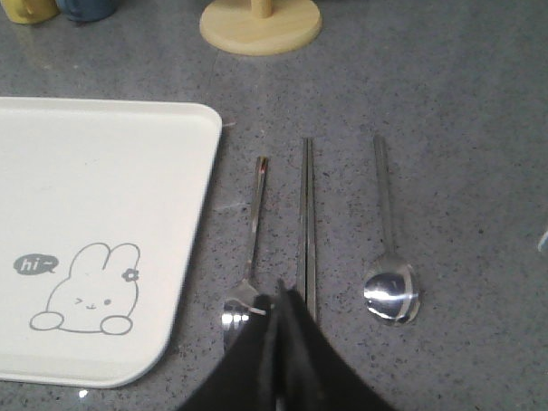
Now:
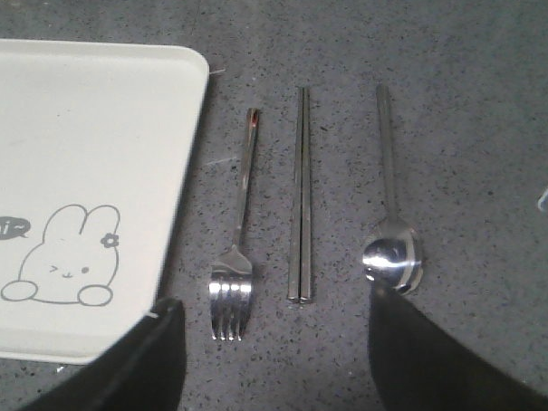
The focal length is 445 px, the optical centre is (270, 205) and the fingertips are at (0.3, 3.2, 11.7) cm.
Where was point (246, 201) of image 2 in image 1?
[256, 239]
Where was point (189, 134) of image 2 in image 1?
[204, 180]
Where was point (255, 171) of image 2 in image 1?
[264, 212]
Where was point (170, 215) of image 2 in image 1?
[186, 252]
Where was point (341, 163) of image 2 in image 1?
[343, 205]
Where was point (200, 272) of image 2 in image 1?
[213, 303]
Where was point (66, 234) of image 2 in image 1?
[91, 269]
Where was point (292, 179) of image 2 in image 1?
[297, 219]
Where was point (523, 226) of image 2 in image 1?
[512, 262]
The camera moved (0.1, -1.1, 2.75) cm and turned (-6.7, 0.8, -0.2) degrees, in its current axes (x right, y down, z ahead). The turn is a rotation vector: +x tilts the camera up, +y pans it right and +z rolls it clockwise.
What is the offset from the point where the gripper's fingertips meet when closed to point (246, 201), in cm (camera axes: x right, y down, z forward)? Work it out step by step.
Match in image 1: (256, 239)
Lens distortion: small
Corrected for the turn = (256, 239) rotated by (6.7, -0.8, 0.2) degrees = (250, 187)
Shift in y = 187 - 201 = -14 px
Pixels from centre = 187 - 205 = -18 px
Depth = (focal length · move down - pixels from centre · move ahead) / shift = (445 · (-1.1) - (-18) · 2.75) / (-14) = (-489.5 - (-49.5)) / (-14) = -440 / (-14) = 31.4 cm
Right of the camera = (x - centre x) · depth / focal length = (246 - 270) · 31.4 / 445 = -1.7 cm
Down from the camera = (y - centre y) · depth / focal length = (201 - 205) · 31.4 / 445 = -0.3 cm
Offset = (right, down, depth) - fingertips = (-1.7, -0.3, 31.4) - (0.3, 3.2, 11.7) = (-2.0, -3.5, 19.7) cm
Would closing now pinch that exact spot? no
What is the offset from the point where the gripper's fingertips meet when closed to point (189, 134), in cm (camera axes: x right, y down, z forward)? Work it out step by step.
Match in image 1: (204, 180)
Lens distortion: small
Corrected for the turn = (204, 180) rotated by (6.7, -0.8, 0.2) degrees = (197, 127)
Shift in x = 197 - 189 = 8 px, too small to triangulate
Depth by eye ≈ 32.8 cm
Right of the camera = (x - centre x) · depth / focal length = (189 - 270) · 32.8 / 445 = -6.0 cm
Down from the camera = (y - centre y) · depth / focal length = (134 - 205) · 32.8 / 445 = -5.2 cm
Offset = (right, down, depth) - fingertips = (-6.0, -5.2, 32.8) - (0.3, 3.2, 11.7) = (-6.3, -8.4, 21.1) cm
Would closing now pinch that exact spot? no
